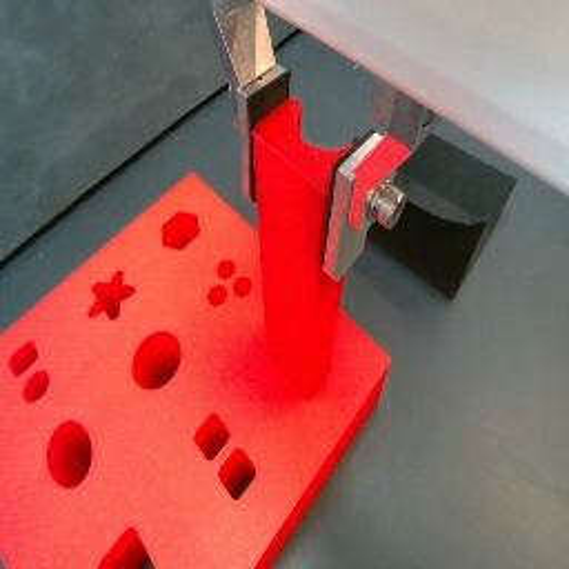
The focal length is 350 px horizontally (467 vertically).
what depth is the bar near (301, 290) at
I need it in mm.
153 mm
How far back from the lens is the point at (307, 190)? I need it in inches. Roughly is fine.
5 in
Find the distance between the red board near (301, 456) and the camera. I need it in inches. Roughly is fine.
8 in
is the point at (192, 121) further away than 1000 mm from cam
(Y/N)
N
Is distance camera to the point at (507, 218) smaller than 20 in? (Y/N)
Y
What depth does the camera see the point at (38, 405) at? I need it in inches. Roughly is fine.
9 in
